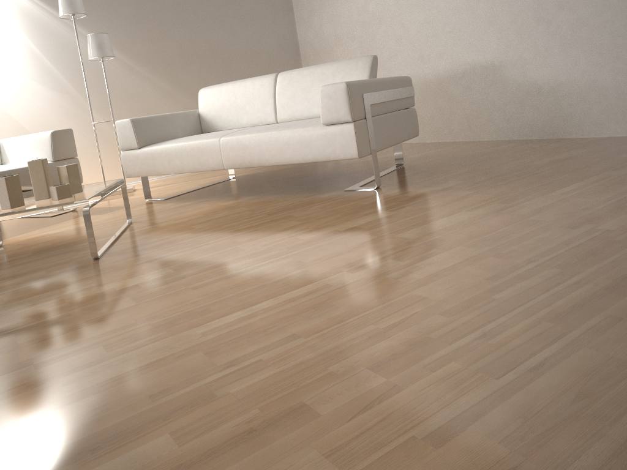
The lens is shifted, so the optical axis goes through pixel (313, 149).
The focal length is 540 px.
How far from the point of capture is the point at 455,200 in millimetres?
2271

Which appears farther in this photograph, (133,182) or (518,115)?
(133,182)

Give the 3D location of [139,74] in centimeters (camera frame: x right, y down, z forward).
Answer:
(-165, -71, 509)

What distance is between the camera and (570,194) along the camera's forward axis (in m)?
2.07

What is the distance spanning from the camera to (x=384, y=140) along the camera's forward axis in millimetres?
2947

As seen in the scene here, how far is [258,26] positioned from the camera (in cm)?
580

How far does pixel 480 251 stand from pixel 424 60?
322cm

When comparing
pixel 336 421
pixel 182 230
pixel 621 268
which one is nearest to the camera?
pixel 336 421

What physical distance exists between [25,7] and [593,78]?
4.46 metres

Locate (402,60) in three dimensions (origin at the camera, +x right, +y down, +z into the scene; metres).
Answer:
(0.79, -0.79, 4.78)

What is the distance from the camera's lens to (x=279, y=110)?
3612 mm

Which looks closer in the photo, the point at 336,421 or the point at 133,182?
the point at 336,421

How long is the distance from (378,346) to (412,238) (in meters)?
0.76

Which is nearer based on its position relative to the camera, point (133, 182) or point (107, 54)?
point (107, 54)

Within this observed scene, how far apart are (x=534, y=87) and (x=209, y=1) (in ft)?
10.9

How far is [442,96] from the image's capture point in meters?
4.48

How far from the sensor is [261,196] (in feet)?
10.4

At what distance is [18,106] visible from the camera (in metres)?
4.54

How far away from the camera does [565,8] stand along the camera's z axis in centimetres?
348

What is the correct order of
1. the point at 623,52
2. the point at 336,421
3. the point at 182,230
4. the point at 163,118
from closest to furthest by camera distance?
the point at 336,421 < the point at 182,230 < the point at 623,52 < the point at 163,118

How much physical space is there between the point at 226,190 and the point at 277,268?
2.02m

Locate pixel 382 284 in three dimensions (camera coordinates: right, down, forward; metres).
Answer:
(0.18, 0.36, 1.41)

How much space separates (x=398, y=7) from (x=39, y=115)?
3.26 meters
